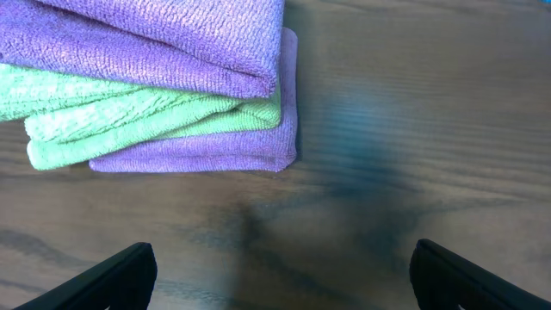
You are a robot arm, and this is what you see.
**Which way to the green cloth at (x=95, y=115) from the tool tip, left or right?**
left

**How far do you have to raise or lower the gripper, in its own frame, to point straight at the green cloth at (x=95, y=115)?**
up 2.5 cm

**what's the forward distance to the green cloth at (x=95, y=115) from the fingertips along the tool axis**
7.6 cm

